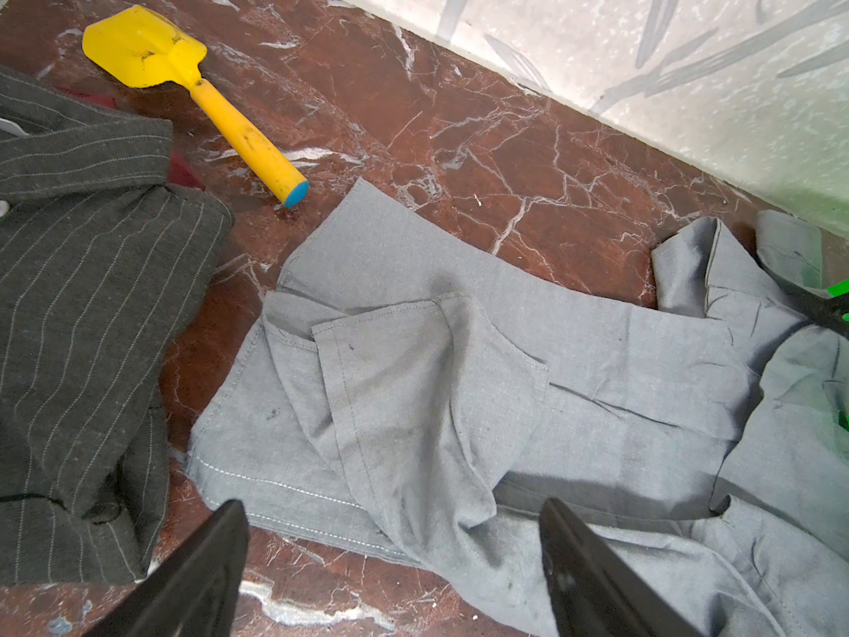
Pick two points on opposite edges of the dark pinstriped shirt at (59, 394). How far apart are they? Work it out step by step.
True size ≈ 25.0 cm
Opposite edges: (59, 94), (59, 581)
Apparent size = 581 - 94 = 487 px
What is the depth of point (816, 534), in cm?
32.1
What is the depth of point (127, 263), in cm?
17.8
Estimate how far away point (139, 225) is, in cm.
18.8
